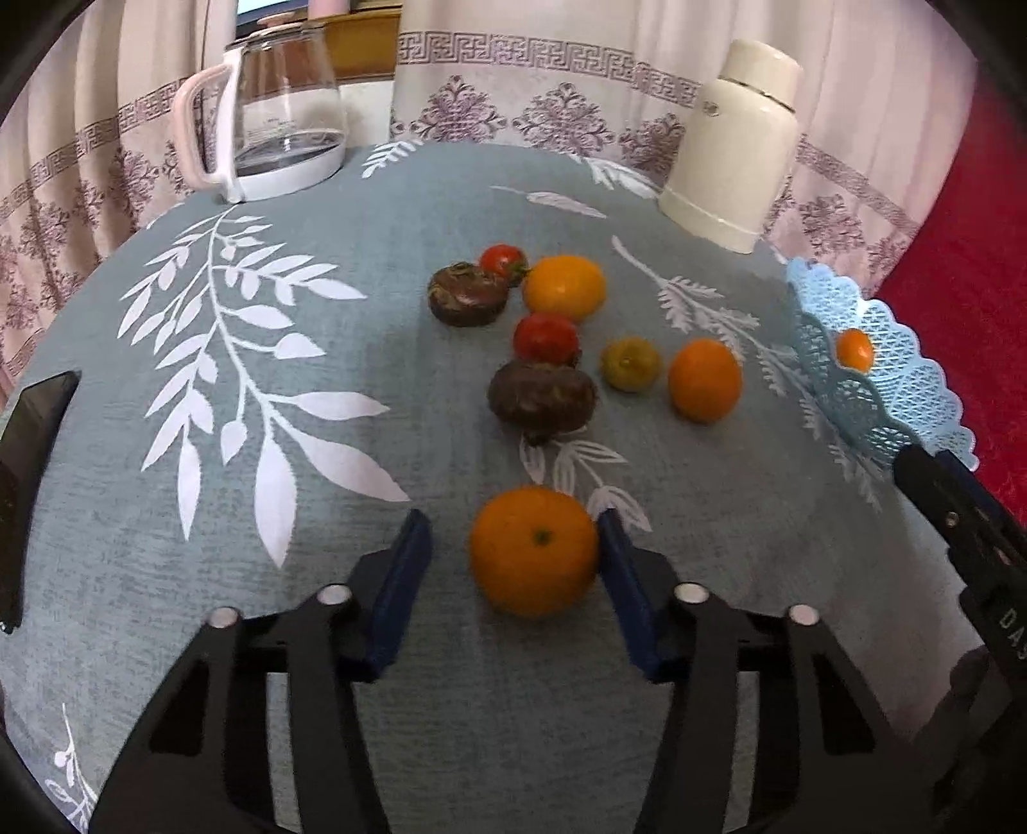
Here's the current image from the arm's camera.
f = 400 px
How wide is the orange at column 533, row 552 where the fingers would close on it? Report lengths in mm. I'd say 36 mm.
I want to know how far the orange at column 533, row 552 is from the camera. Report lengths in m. Depth: 0.099 m.
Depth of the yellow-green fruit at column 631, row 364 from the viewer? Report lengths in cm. It's about 17.0 cm away.
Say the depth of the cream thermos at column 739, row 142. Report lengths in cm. Roughly 26.5 cm.
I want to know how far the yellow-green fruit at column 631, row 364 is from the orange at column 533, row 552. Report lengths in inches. Approximately 4.1 in.
